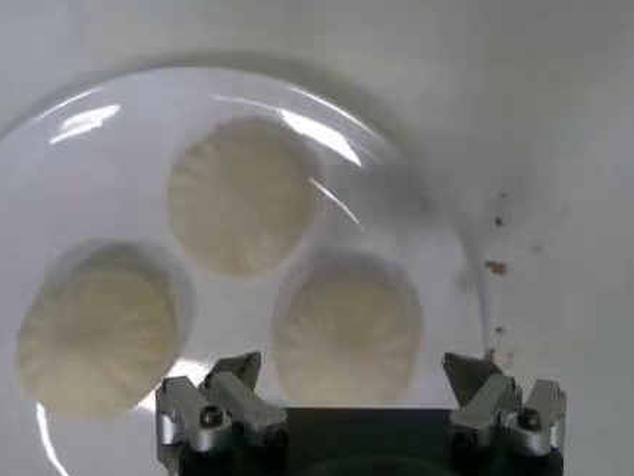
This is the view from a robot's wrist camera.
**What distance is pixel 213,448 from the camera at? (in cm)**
13.9

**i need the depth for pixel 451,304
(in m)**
0.291

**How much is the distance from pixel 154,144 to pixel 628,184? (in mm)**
303

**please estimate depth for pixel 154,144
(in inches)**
11.3

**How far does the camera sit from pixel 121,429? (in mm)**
281

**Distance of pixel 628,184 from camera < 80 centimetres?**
Yes

